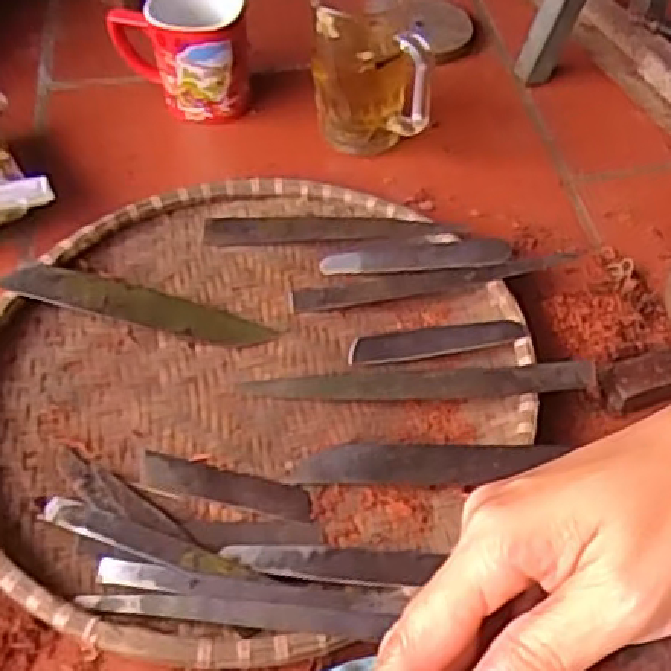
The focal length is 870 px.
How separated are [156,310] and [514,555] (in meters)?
0.389

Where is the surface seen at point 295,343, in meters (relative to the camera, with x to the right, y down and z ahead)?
(-0.025, 0.005, 0.577)

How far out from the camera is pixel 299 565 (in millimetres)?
469

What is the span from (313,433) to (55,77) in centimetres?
44.1

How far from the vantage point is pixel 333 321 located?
1.918ft

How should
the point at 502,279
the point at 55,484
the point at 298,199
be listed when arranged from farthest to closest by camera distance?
the point at 298,199, the point at 502,279, the point at 55,484

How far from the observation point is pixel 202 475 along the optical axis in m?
0.519

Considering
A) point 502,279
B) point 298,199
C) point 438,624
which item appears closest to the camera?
point 438,624

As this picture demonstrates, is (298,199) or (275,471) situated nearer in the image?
(275,471)

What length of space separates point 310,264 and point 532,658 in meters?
0.417

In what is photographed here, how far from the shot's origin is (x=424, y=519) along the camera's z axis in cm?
49.3

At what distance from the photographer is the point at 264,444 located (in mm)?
533

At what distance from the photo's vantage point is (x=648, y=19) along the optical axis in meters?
0.721

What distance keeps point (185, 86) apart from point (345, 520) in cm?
38.8

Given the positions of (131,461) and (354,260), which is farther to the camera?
(354,260)

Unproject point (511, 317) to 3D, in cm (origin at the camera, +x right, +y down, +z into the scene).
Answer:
(11.5, -1.2, 55.7)

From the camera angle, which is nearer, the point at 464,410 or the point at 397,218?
the point at 464,410

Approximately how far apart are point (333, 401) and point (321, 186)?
185 millimetres

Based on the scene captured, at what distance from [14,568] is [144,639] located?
0.255ft

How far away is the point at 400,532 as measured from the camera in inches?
19.29

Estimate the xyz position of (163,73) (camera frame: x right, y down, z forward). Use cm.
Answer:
(-13.5, -21.0, 70.4)

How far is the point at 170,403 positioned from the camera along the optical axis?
554mm

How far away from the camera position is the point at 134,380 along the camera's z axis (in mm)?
567
